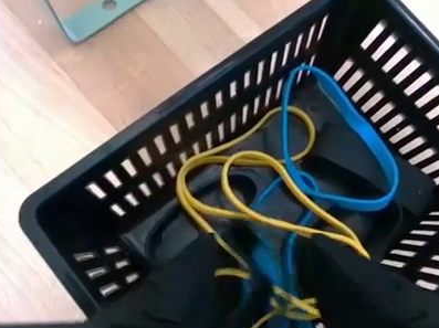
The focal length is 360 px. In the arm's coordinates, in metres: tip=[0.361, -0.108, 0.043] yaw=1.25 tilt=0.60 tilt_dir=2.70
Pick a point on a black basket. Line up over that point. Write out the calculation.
Black basket: pixel (81, 213)
Going straight down, the gripper lands at: (250, 255)
Error right in the image ~ -0.064 m
Error up in the image ~ 0.014 m
Image right, in the arm's axes = (cos(yaw), sin(yaw)) = (cos(1.25), sin(1.25)) = (0.315, 0.949)
Image up, in the arm's axes = (-sin(yaw), cos(yaw)) = (-0.949, 0.315)
Move = error right * image right + error up * image up = -0.064 * (0.315, 0.949) + 0.014 * (-0.949, 0.315) = (-0.033, -0.056) m
Goal = tip + move = (0.361, -0.108) + (-0.033, -0.056) = (0.328, -0.164) m
Length of the move = sqrt((-0.033)**2 + (-0.056)**2) = 0.065 m
Lined up to begin with (within 0.02 m)? 0.065 >= 0.02, so no
